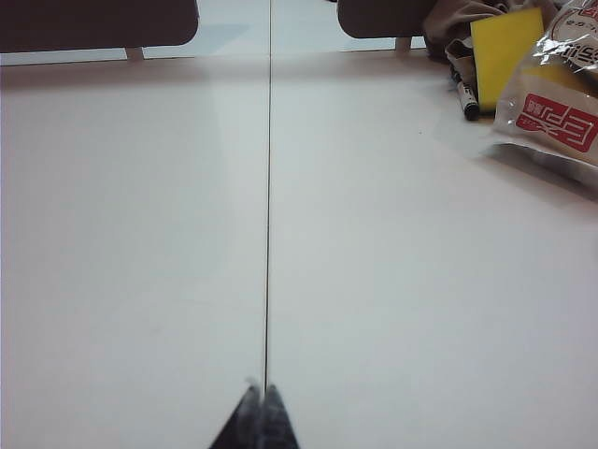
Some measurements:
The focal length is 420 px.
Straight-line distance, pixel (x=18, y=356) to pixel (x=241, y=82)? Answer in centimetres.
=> 42.5 centimeters
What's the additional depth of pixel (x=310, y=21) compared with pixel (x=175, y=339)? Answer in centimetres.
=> 56.3 centimeters
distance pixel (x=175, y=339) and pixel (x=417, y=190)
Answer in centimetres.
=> 22.5 centimeters
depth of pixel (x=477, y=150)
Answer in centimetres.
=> 41.2 centimeters
